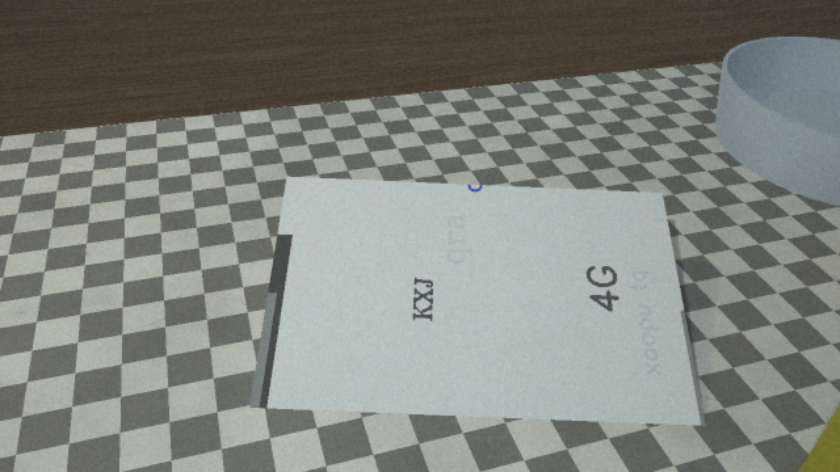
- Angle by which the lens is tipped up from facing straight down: 53 deg
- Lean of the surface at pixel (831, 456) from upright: 0 deg
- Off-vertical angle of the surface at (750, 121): 9 deg
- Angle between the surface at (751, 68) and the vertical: 10 deg
